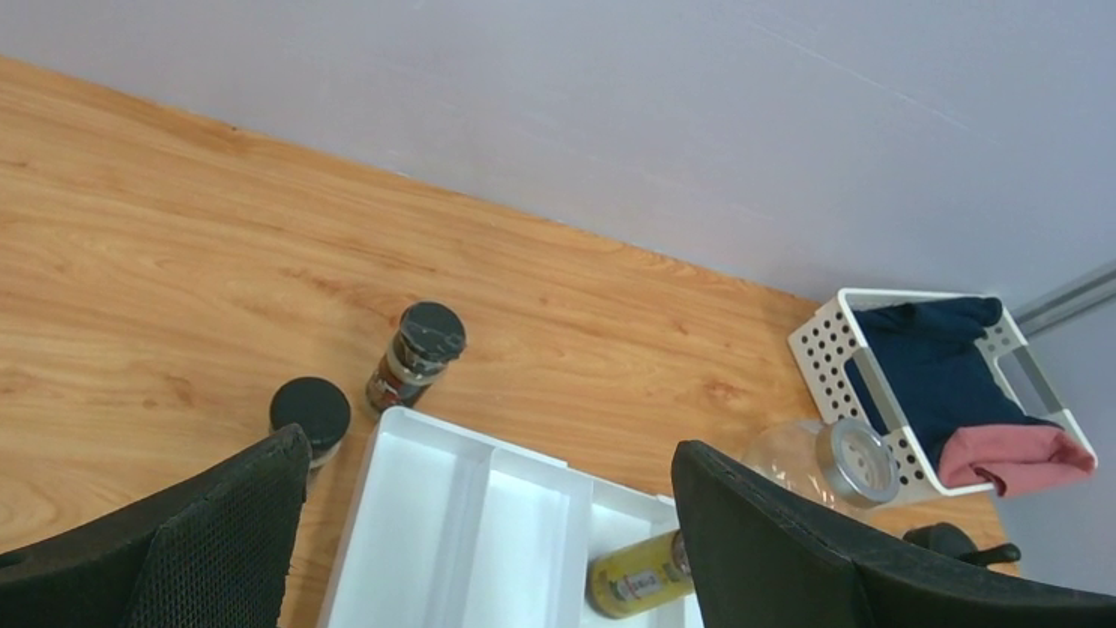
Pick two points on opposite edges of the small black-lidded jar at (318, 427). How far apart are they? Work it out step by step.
True span ≈ 4.4 cm
Opposite edges: (285, 383), (337, 452)
Span in pixels = √((337 − 285)² + (452 − 383)²) = 86 px
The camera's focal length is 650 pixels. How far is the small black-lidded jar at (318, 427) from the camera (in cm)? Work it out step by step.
Depth = focal length × true span ÷ span in pixels = 650 × 4.4 ÷ 86 = 33.3 cm
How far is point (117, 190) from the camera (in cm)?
45.9
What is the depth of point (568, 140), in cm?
54.6
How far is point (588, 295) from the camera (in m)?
0.600
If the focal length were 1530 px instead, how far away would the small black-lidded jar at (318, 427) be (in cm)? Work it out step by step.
Depth = focal length × true span ÷ span in pixels = 1530 × 4.4 ÷ 86 = 78.3 cm
